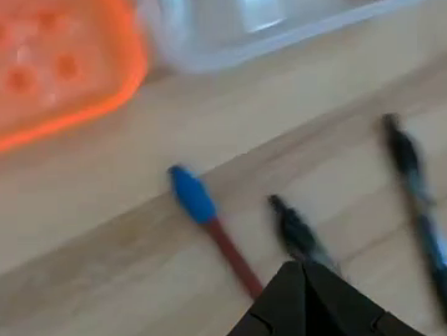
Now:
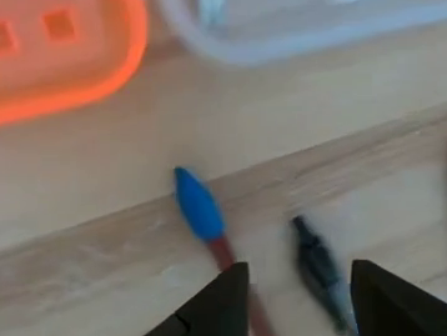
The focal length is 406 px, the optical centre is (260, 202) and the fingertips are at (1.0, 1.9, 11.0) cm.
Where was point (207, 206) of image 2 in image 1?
[201, 196]
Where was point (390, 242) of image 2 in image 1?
[350, 208]
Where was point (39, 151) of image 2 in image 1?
[57, 167]
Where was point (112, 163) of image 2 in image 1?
[119, 170]
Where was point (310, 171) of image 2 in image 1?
[277, 158]
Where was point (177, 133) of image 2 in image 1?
[169, 138]
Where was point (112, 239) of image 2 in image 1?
[126, 236]
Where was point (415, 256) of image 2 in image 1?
[371, 218]
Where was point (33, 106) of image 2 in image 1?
[51, 131]
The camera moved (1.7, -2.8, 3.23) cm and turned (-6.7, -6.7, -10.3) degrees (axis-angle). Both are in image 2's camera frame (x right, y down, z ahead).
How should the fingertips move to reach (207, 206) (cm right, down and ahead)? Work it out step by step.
Match in image 1: (201, 196)
Lens distortion: small
Without the rotation = (201, 196) rotated by (6.7, 6.7, 10.3) degrees = (255, 142)
Shift in y = 142 - 206 = -64 px
Pixels from centre = 142 - 202 = -60 px
Depth = (focal length × move down - pixels from centre × move ahead) / shift = (406 × (-2.8) - (-60) × 3.23) / (-64) = (-1136.8 - (-193.8)) / (-64) = -943 / (-64) = 14.7 cm
Right of the camera = (x - centre x) × depth / focal length = (207 - 260) × 14.7 / 406 = -1.9 cm
Down from the camera = (y - centre y) × depth / focal length = (206 - 202) × 14.7 / 406 = 0.1 cm
Offset = (right, down, depth) - fingertips = (-1.9, 0.1, 14.7) - (1.0, 1.9, 11.0) = (-2.9, -1.8, 3.7) cm
Would the fingertips close on that exact spot? no
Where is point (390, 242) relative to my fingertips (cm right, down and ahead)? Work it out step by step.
Match in image 1: (350, 208)
Lens distortion: small
Without the rotation = (350, 208) rotated by (6.7, 6.7, 10.3) degrees = (403, 181)
Shift in y = 181 - 242 = -61 px
Pixels from centre = 181 - 202 = -21 px
Depth = (focal length × move down - pixels from centre × move ahead) / shift = (406 × (-2.8) - (-21) × 3.23) / (-61) = (-1136.8 - (-67.83)) / (-61) = -1068.97 / (-61) = 17.5 cm
Right of the camera = (x - centre x) × depth / focal length = (390 - 260) × 17.5 / 406 = 5.6 cm
Down from the camera = (y - centre y) × depth / focal length = (242 - 202) × 17.5 / 406 = 1.7 cm
Offset = (right, down, depth) - fingertips = (5.6, 1.7, 17.5) - (1.0, 1.9, 11.0) = (4.6, -0.2, 6.5) cm
Would the fingertips close on that exact spot? no
